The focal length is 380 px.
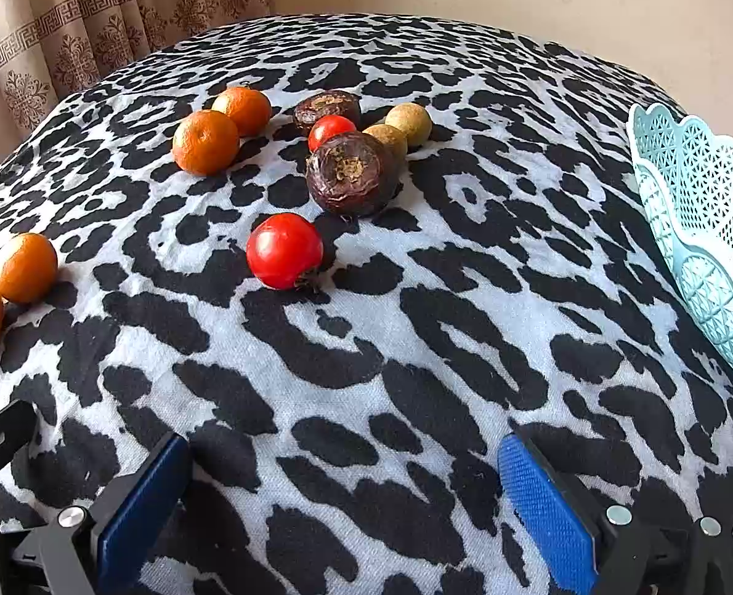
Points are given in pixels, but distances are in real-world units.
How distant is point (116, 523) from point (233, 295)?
0.327 ft

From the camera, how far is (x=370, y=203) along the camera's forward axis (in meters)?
0.16

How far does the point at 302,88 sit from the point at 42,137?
27.6 centimetres

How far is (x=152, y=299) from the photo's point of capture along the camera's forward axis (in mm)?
141

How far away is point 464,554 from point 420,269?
0.343 feet

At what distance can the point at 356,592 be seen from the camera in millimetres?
76

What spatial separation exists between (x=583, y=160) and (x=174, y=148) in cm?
24.8

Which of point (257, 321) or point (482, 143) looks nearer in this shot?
point (257, 321)

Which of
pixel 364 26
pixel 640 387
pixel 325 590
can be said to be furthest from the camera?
pixel 364 26

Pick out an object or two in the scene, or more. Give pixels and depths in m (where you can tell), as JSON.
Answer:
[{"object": "tomato", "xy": [284, 251], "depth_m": 0.132}, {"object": "teal basket", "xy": [714, 272]}, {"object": "dark brown fruit", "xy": [352, 174], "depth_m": 0.160}, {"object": "leopard-print desk", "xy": [406, 359], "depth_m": 0.125}]

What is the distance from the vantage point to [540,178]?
0.621 ft

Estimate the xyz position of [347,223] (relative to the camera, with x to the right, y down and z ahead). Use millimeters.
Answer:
(-8, -33, 168)

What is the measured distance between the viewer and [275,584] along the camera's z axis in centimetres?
7.6

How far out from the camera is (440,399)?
0.12m

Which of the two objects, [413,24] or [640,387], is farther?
[413,24]

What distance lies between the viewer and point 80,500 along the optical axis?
8.6cm

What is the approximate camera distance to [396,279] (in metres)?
0.15

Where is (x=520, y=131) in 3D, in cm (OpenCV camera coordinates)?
(10.3, -11.2, 22.1)
